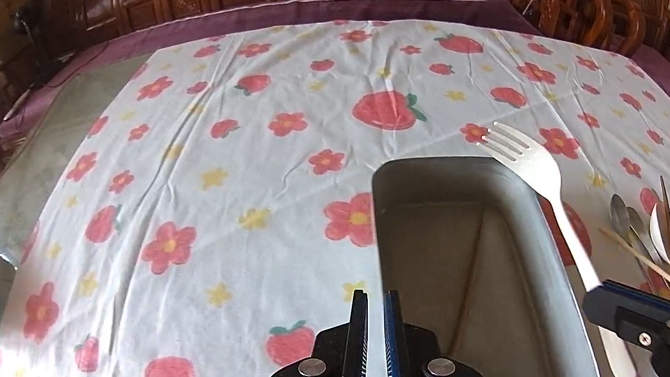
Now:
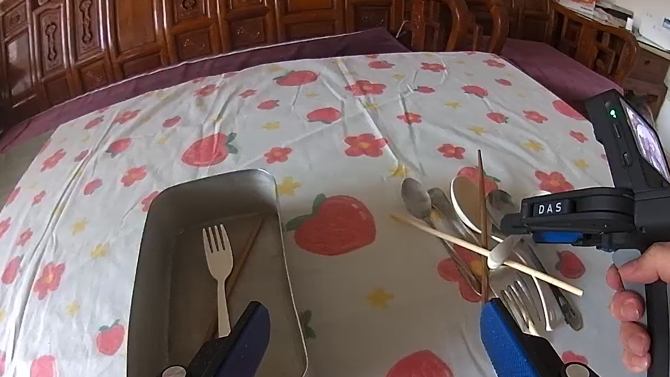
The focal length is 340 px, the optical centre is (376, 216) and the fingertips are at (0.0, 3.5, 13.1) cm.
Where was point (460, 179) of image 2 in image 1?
[644, 201]
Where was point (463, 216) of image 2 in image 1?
[658, 242]
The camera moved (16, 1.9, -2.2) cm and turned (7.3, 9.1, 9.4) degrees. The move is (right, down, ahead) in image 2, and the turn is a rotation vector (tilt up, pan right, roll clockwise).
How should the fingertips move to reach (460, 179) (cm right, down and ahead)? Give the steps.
Same point in image 1: (644, 201)
Lens distortion: too large to triangulate
Estimated depth: about 33.3 cm
Right of the camera: about 8.5 cm
Down from the camera: about -3.7 cm
From the fingertips = (right, down, depth) - fingertips = (8.5, -3.7, 33.3) - (0.0, 3.5, 13.1) = (8.5, -7.2, 20.2) cm
Would the fingertips close on that exact spot? no
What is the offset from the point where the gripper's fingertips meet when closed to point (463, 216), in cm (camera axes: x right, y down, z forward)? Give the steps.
Same point in image 1: (658, 242)
Lens distortion: too large to triangulate
Estimated depth: about 30.5 cm
Right of the camera: about 8.0 cm
Down from the camera: about 0.0 cm
From the fingertips = (right, down, depth) - fingertips = (8.0, 0.0, 30.5) - (0.0, 3.5, 13.1) = (8.0, -3.5, 17.4) cm
Would the fingertips close on that exact spot? no
